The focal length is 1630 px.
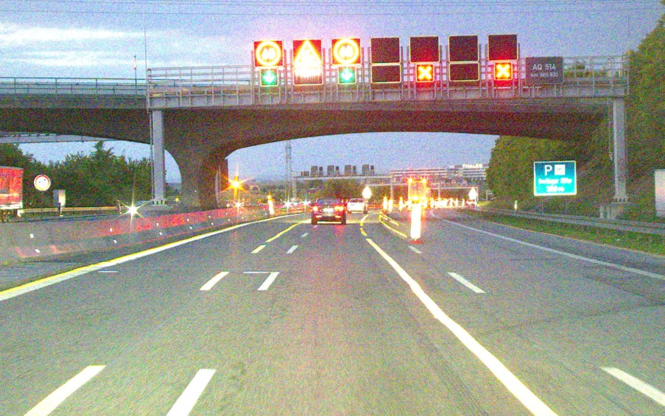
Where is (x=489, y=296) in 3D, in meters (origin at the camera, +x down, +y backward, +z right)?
(1.34, -24.93, 2.40)

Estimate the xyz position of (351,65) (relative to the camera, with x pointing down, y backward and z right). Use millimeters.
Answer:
(-6575, -75627, 862)

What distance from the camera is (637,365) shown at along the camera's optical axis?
1479 cm

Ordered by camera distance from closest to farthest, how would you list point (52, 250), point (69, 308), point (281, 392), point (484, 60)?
point (281, 392) → point (69, 308) → point (52, 250) → point (484, 60)

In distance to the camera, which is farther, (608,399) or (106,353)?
(106,353)

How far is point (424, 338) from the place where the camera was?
17.4 meters

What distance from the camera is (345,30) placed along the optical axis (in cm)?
7543

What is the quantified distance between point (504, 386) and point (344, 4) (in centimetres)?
6312

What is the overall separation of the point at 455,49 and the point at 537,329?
57.1 metres

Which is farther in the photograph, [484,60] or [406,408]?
[484,60]

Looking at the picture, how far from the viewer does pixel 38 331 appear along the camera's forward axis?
58.9 feet

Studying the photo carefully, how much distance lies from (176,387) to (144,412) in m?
1.52

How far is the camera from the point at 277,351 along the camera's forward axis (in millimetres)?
15921

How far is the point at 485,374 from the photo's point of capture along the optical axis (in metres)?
14.0

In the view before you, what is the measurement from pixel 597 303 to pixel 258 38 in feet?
176

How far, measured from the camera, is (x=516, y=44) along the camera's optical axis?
75.4m

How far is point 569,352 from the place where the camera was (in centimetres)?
1594

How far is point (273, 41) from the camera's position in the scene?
75682 mm

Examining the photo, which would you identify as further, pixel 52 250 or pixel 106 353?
pixel 52 250

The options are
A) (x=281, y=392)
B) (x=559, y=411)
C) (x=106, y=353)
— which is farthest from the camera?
(x=106, y=353)

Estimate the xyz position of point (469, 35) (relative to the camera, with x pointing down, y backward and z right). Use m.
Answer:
(-7.89, -75.40, 6.31)

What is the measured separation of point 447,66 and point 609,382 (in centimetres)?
6237

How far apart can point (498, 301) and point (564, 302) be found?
0.95 metres
